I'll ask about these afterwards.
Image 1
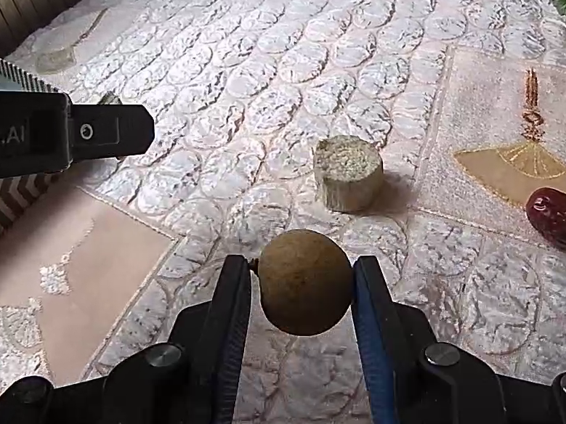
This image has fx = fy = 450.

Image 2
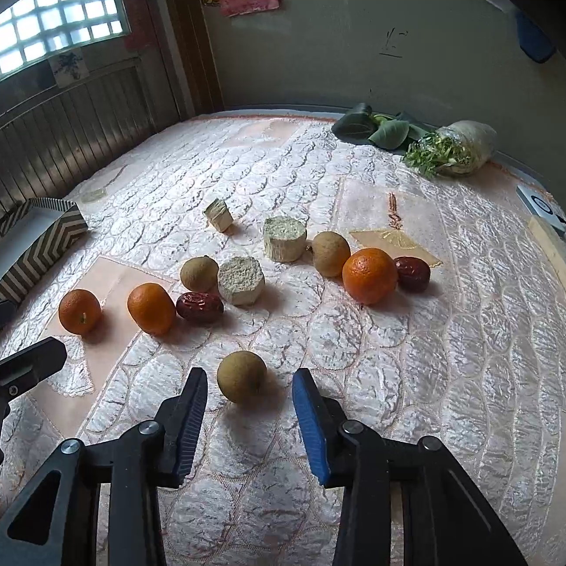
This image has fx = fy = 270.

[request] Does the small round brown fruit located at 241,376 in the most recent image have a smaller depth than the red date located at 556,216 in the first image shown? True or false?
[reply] true
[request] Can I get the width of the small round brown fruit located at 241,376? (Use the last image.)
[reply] 2.2 cm
